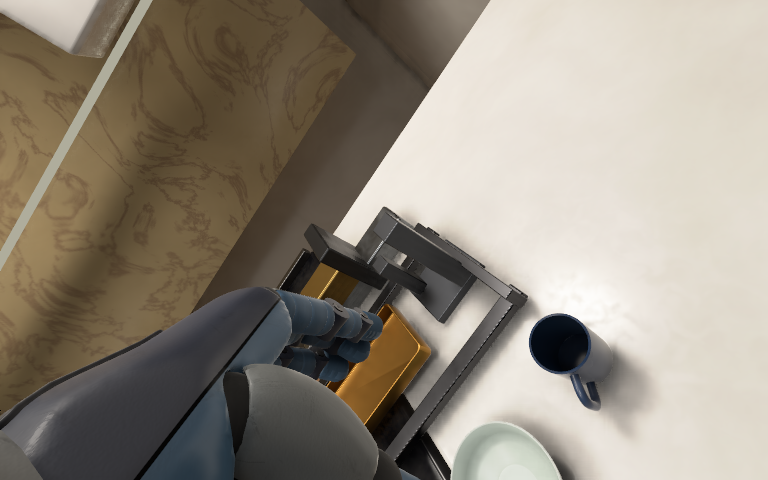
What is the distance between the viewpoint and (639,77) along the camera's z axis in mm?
616

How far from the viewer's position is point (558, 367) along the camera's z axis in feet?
1.620

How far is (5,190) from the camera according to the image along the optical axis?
5.194 feet

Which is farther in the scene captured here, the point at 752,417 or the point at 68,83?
the point at 68,83

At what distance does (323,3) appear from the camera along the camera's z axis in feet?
7.257

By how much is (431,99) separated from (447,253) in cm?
66.9

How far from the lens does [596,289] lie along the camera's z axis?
51.8 cm

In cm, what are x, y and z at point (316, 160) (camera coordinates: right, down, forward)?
(-49.4, -58.2, 258.4)

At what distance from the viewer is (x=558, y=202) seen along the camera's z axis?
0.626 metres

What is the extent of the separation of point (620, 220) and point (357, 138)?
2.304 meters

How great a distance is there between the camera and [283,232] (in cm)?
269.5

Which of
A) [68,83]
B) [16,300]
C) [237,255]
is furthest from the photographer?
[237,255]

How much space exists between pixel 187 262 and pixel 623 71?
2146 millimetres

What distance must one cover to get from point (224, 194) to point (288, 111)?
58.4cm

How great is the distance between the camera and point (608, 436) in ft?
1.427

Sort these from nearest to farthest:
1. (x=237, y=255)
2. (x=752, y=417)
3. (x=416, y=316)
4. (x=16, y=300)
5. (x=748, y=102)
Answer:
(x=752, y=417)
(x=748, y=102)
(x=416, y=316)
(x=16, y=300)
(x=237, y=255)

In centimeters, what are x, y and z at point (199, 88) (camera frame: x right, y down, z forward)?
(-90.7, -74.5, 173.5)

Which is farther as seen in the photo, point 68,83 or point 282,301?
point 68,83

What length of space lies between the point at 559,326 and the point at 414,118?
0.839m

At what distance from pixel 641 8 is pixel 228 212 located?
1954 mm

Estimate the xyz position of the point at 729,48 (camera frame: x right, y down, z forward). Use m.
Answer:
(0.517, -0.287, 0.528)

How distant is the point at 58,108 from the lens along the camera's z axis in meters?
1.550

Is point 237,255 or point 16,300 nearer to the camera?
point 16,300
